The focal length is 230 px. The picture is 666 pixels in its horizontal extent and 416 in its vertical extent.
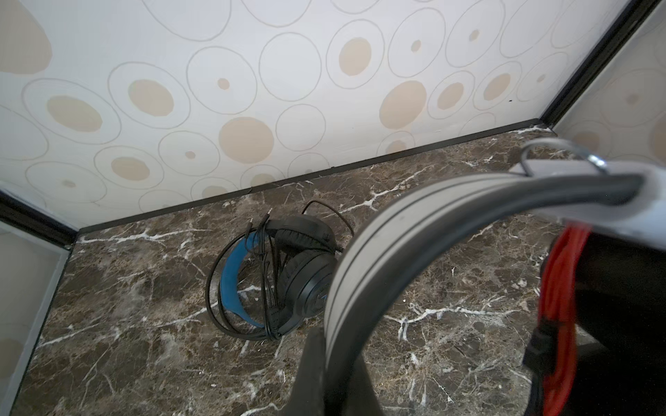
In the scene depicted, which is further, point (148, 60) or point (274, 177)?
point (274, 177)

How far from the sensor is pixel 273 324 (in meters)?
0.312

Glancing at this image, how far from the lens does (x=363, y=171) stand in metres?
0.535

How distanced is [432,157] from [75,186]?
2.410 ft

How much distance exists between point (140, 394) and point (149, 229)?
276 millimetres

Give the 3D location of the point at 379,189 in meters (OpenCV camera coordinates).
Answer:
(0.107, -0.037, 0.506)

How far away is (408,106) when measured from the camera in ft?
1.655

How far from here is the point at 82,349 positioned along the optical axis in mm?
373

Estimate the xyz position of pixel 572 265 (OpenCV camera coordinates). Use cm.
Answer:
(11.2, 2.5, 10.8)

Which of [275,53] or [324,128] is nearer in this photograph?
[275,53]

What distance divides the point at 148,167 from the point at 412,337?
552 mm

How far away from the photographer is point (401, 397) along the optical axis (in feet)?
1.047

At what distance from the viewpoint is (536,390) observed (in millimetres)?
120

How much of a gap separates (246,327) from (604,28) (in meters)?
0.867

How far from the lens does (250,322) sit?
344mm

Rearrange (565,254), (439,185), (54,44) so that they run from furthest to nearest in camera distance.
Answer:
(54,44) → (565,254) → (439,185)

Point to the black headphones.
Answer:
(277,277)

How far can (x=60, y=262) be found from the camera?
0.484 meters

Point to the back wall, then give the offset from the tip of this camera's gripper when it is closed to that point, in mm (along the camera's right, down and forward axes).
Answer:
[251,108], offset (-141, -219, 326)
